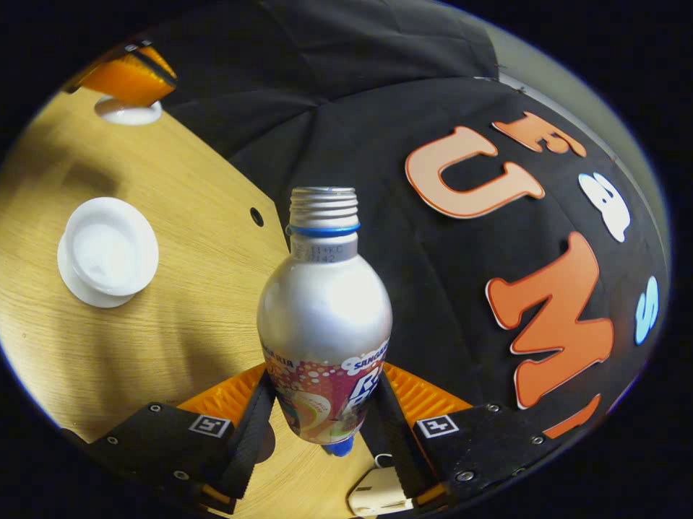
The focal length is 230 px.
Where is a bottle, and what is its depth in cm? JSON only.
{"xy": [325, 305], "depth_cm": 8.2}
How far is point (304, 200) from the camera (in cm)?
8.0
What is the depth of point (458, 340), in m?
0.38
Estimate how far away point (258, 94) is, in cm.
50.4
